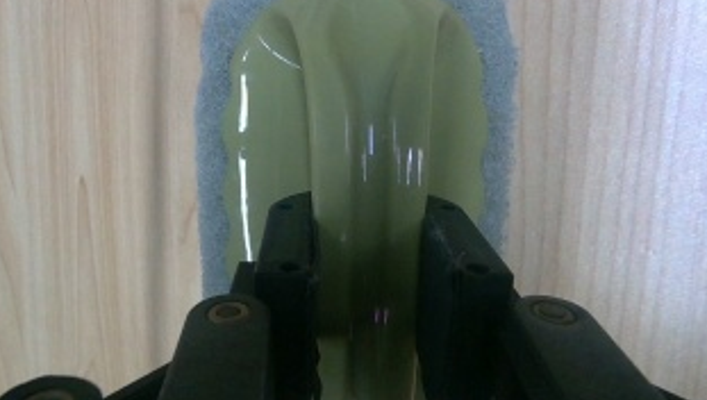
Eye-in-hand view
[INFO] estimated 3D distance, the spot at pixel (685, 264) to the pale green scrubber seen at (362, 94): 0.12 m
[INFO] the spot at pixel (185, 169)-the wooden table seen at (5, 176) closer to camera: the spot at pixel (185, 169)
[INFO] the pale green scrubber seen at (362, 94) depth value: 0.10 m
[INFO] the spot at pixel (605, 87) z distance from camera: 0.16 m
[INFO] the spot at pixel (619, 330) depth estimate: 0.16 m
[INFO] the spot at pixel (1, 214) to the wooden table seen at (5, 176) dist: 0.02 m
